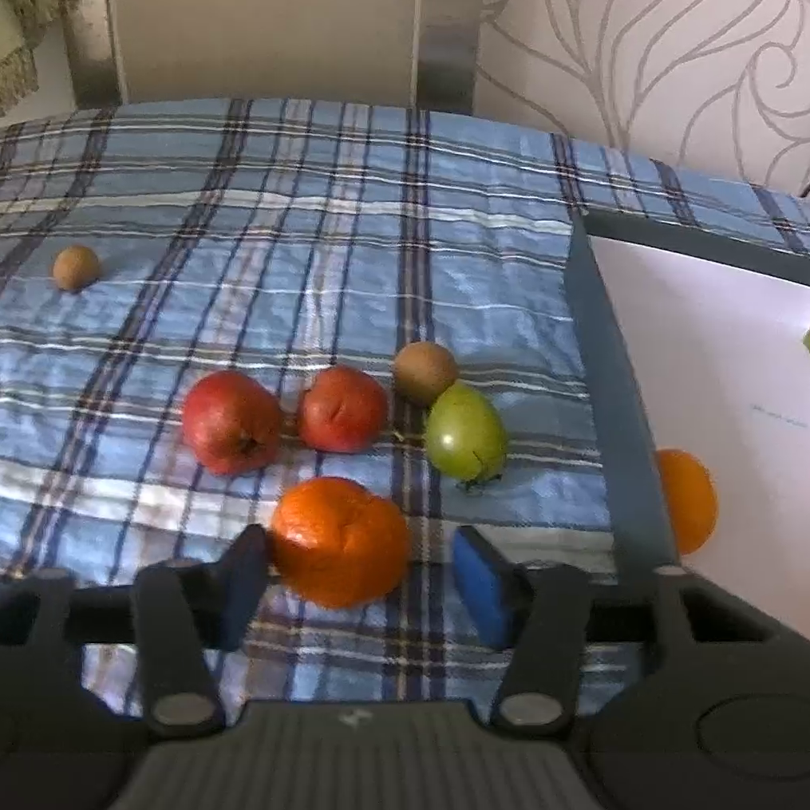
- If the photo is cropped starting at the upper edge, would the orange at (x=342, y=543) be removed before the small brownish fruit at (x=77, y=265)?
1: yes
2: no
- 2
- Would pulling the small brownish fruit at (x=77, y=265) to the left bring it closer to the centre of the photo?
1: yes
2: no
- 2
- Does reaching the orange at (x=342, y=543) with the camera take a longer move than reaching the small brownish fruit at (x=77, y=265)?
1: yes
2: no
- 2
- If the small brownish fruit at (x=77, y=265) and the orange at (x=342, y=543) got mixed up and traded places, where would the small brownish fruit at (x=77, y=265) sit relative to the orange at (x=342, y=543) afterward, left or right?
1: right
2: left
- 1
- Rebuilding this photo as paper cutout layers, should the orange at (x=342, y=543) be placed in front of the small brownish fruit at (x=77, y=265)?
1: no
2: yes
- 2
